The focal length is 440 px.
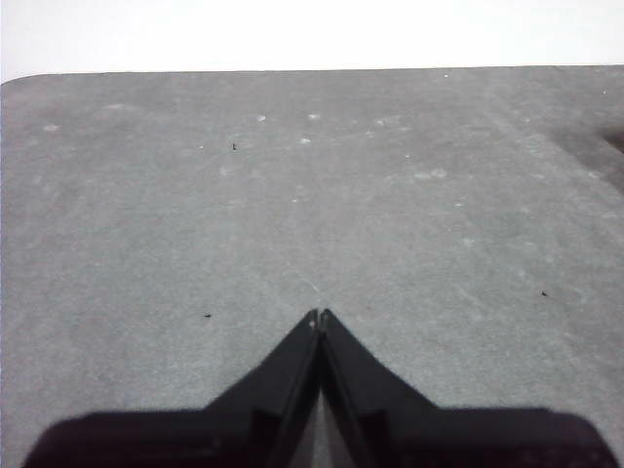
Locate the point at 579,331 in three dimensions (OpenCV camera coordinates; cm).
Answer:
(15.8, 5.9, 27.0)

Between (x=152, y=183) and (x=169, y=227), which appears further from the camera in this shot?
(x=152, y=183)

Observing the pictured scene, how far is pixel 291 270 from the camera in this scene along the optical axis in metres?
0.315

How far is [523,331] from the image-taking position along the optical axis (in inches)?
10.65

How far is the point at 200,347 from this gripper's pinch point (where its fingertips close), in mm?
148

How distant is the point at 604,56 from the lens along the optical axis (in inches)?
29.11

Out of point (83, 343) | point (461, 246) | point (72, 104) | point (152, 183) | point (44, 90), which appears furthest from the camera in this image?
point (44, 90)

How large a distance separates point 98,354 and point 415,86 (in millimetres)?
559

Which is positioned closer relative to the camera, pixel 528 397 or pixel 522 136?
pixel 528 397

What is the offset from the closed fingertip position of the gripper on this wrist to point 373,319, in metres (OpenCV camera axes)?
(0.034, 0.026, 0.145)

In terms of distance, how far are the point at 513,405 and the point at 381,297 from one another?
0.098 m

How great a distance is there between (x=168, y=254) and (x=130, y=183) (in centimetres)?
12.2

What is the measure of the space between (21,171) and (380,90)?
455 millimetres

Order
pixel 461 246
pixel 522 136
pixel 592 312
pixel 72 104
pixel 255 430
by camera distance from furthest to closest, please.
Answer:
1. pixel 72 104
2. pixel 522 136
3. pixel 461 246
4. pixel 592 312
5. pixel 255 430

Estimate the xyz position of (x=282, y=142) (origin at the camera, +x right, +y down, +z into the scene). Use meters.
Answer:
(-0.041, -0.102, 0.493)

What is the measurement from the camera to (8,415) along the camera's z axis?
22.1 cm

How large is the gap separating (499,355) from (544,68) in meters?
0.632

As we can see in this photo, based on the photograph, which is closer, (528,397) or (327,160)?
(528,397)

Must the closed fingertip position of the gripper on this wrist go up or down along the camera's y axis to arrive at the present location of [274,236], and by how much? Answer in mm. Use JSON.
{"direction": "up", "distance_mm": 25}

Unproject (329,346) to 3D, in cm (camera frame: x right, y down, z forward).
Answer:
(0.2, 2.7, 10.5)

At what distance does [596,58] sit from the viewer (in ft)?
2.429

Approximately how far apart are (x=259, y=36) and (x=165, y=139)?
0.285 m

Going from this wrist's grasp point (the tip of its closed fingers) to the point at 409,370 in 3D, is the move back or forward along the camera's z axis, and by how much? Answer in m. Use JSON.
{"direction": "forward", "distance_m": 0.114}

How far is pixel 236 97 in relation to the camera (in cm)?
61.3

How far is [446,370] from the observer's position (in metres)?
0.247

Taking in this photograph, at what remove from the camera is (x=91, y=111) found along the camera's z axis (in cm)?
55.8

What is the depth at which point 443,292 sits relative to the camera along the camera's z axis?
0.975ft
